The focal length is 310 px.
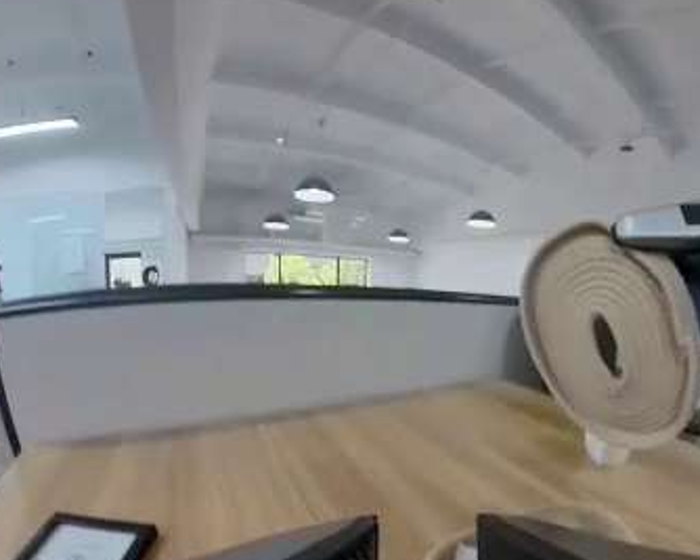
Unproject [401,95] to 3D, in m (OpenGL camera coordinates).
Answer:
(0.613, 2.666, -4.451)

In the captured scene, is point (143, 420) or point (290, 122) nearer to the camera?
point (143, 420)

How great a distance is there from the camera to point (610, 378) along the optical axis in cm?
21.4

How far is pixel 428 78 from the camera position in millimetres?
3981

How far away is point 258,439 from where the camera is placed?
0.523 meters

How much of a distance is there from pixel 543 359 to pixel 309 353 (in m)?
0.505

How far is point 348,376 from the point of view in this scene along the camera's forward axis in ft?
2.345

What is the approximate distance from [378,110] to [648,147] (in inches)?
166.94

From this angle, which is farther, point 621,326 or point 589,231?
point 589,231

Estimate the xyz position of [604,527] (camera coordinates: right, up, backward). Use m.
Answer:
(0.215, -0.207, -0.158)

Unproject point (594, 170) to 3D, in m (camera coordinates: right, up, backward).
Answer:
(4.065, 2.197, -4.602)

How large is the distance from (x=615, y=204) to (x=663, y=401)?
236.18 inches

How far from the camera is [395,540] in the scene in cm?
26.6

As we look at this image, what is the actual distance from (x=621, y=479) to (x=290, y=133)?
229.68 inches

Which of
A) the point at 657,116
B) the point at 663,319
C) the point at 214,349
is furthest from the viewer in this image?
the point at 657,116

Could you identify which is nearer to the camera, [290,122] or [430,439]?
[430,439]

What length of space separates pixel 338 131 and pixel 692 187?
18.161 ft

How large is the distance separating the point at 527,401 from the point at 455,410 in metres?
0.220

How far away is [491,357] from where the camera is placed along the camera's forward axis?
0.914 meters

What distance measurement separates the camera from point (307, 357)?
0.681m

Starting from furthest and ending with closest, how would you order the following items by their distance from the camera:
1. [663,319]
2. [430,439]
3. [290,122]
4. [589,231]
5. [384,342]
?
[290,122]
[384,342]
[430,439]
[589,231]
[663,319]

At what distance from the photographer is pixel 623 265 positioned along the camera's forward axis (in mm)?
204

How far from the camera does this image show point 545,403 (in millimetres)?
657
